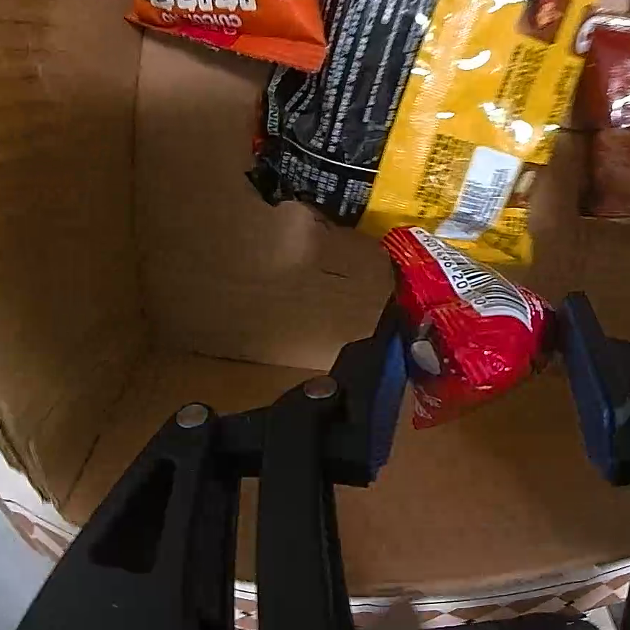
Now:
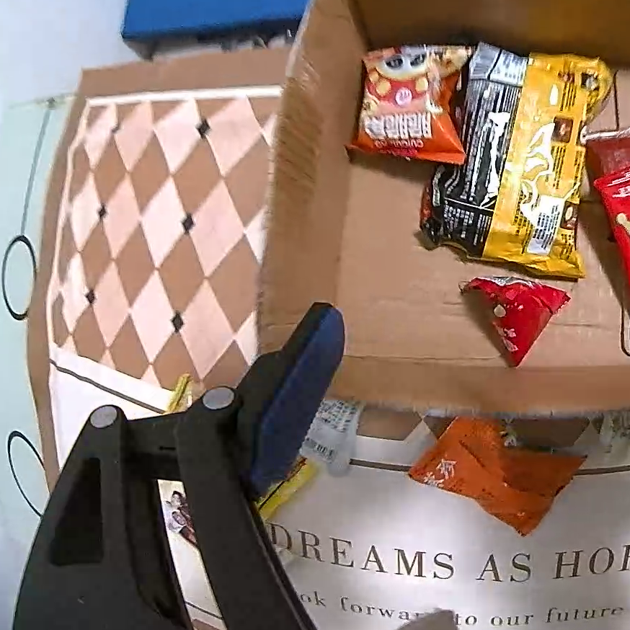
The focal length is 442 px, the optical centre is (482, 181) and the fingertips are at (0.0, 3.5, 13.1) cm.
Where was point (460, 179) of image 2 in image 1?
[314, 101]
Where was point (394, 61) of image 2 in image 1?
out of view
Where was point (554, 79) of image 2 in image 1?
out of view
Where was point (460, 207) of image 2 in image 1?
[312, 161]
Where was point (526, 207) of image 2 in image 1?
[443, 175]
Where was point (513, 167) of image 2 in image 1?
[430, 77]
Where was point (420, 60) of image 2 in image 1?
out of view
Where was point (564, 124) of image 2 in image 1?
[550, 3]
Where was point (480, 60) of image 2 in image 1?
out of view
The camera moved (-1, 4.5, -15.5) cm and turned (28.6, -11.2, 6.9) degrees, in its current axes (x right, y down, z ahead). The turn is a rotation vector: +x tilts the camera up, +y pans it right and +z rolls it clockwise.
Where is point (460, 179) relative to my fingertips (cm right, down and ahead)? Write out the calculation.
In image 1: (314, 101)
Lens distortion: small
With the camera's turn undone = (314, 101) rotated by (-28.6, 11.2, -6.9) degrees = (409, 342)
Shift in y = 342 - 179 = 163 px
Pixels from centre = 342 - 181 = 161 px
Depth = (focal length * move down - pixels from centre * move ahead) / shift = (442 * 4.5 - 161 * (-15.5)) / 163 = (1989 - (-2495.5)) / 163 = 4484.5 / 163 = 27.5 cm
Right of the camera = (x - centre x) * depth / focal length = (460 - 482) * 27.5 / 442 = -1.4 cm
Down from the camera = (y - centre y) * depth / focal length = (179 - 181) * 27.5 / 442 = -0.1 cm
From the fingertips = (right, down, depth) - fingertips = (-1.4, -0.1, 27.5) - (0.0, 3.5, 13.1) = (-1.4, -3.6, 14.4) cm
Between the fingers? no
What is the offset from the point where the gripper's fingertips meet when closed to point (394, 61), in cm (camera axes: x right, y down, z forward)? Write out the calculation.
In image 1: out of view, so can't triangulate
Estimated depth ~ 28.6 cm
Right of the camera ~ -5.9 cm
Down from the camera ~ -8.1 cm
From the fingertips = (right, down, depth) - fingertips = (-5.9, -8.1, 28.6) - (0.0, 3.5, 13.1) = (-5.9, -11.6, 15.5) cm
Between the fingers? no
